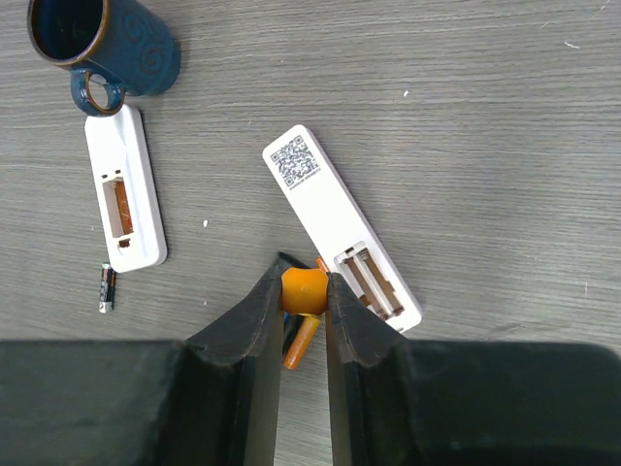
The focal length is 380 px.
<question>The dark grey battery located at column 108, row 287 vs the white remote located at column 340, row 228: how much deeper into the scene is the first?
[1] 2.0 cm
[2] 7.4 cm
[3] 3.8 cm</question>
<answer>2</answer>
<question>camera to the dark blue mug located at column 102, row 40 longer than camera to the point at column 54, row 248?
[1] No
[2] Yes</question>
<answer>1</answer>
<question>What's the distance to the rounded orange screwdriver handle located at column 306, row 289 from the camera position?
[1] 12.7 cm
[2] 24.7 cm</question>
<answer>1</answer>
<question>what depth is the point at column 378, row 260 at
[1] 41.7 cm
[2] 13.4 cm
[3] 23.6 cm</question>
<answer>3</answer>
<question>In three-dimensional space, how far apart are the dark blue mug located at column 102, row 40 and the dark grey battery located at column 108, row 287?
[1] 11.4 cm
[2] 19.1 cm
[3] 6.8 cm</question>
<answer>2</answer>
